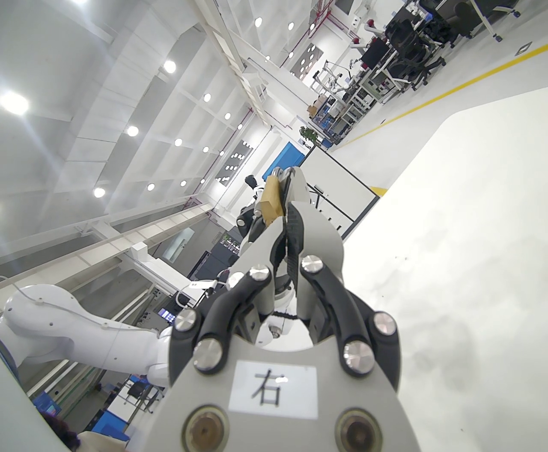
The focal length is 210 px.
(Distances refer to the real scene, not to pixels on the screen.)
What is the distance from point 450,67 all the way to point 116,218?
6.541m

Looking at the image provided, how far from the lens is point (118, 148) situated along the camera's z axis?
3.529m

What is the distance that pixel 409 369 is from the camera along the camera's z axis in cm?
22.6

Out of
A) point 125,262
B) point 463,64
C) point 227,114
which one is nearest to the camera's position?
point 463,64

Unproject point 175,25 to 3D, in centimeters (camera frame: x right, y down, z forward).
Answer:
(-154.2, -279.8, 292.0)

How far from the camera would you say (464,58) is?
2.460 meters

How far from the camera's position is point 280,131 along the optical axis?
6.310m

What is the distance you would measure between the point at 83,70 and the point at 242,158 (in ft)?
14.132

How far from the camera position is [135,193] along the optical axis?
4.583 meters

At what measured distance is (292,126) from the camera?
20.369 feet

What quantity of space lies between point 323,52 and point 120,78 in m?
5.441

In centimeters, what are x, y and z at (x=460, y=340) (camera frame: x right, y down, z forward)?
(19.2, 13.6, 20.0)

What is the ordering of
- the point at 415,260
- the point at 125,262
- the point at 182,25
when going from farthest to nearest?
the point at 125,262
the point at 182,25
the point at 415,260

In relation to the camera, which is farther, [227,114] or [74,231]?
[227,114]

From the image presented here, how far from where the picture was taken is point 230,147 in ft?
20.928

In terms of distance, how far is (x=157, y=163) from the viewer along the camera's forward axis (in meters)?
4.616

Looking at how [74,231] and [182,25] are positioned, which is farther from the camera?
[74,231]

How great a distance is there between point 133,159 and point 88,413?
17.674ft

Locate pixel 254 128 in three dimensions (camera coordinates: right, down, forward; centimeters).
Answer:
(-70.0, -258.1, 636.9)

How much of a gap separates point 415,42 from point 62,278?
685.2 centimetres

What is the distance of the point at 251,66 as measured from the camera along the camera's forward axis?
15.583 ft

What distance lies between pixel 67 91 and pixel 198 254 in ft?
15.100

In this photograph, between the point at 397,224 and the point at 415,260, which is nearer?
the point at 415,260
